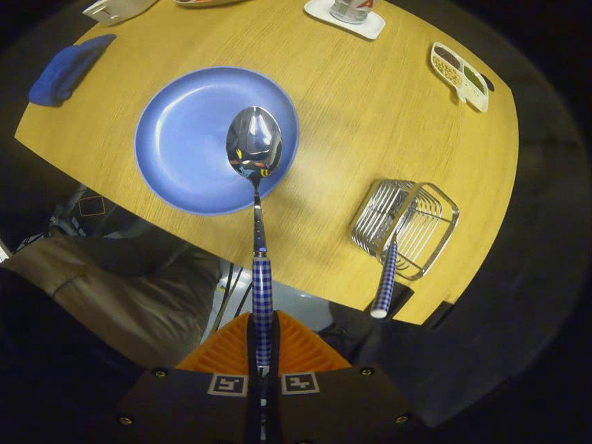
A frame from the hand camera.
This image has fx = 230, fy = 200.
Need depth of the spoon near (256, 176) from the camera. 17.4 cm
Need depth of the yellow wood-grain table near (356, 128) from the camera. 26.8 cm
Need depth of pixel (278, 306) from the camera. 117.5 cm
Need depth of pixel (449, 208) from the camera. 30.3 cm
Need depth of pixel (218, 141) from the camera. 24.6 cm
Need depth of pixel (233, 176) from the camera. 25.6 cm
